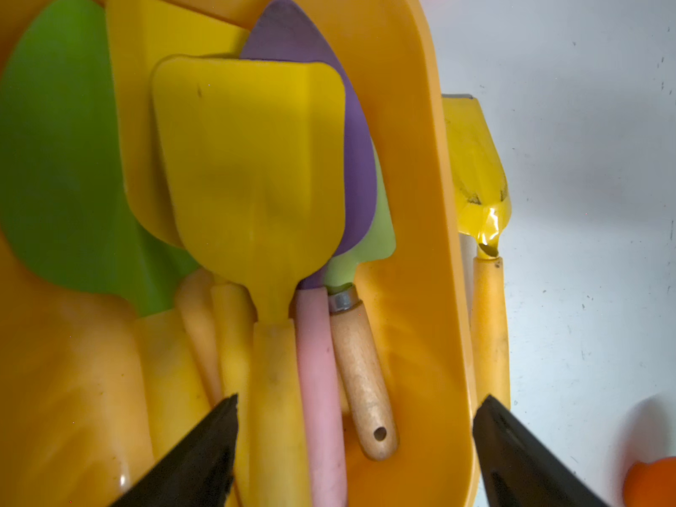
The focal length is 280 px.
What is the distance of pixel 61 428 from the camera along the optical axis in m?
0.115

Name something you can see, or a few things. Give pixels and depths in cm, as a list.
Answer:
- toy shovels (248,175): 10.9 cm

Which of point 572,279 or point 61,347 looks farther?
point 572,279

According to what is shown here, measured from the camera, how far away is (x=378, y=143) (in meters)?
0.138

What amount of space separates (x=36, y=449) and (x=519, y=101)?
31.1cm

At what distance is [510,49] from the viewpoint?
0.655 feet

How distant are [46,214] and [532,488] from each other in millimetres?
167

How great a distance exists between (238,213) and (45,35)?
3.13 inches

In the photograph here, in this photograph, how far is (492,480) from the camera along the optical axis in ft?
0.273

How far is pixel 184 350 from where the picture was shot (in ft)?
0.416

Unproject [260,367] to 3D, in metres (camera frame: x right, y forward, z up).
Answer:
(-0.030, 0.113, -0.041)

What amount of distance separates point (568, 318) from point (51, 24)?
1.134ft

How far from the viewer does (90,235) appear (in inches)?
4.53

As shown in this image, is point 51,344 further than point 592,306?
No

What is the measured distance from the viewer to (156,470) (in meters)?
0.069

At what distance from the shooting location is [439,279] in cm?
12.2

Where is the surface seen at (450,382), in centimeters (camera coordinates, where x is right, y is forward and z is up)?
(5.1, 12.5, -5.4)

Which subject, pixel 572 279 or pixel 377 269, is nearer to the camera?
pixel 377 269
